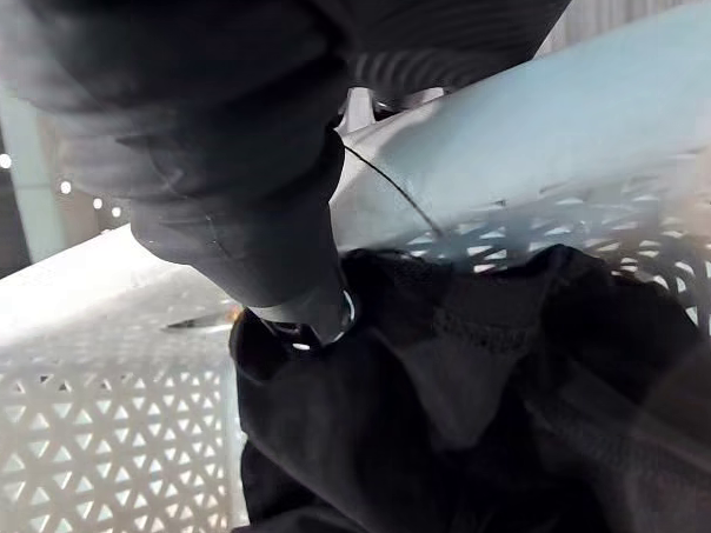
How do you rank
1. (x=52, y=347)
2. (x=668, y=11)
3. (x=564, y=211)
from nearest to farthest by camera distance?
(x=668, y=11)
(x=564, y=211)
(x=52, y=347)

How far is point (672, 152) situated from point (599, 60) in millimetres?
23

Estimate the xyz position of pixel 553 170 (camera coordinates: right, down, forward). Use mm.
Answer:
(39, -19, 72)

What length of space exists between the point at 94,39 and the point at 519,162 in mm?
69

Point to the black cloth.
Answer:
(474, 420)

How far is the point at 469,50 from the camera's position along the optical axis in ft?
0.246

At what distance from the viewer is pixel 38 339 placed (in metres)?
0.127

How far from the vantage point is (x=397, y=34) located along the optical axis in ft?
0.225

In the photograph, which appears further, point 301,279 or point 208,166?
point 301,279

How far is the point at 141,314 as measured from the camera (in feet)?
0.373

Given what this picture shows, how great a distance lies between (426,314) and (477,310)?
1.4cm

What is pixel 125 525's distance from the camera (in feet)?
0.594

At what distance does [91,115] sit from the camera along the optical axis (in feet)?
0.142

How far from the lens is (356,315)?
0.101 metres

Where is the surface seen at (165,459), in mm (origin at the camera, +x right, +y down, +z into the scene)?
(-113, 115, 204)

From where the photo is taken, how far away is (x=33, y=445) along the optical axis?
157 mm

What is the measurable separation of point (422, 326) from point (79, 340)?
5.12 inches

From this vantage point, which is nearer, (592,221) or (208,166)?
(208,166)
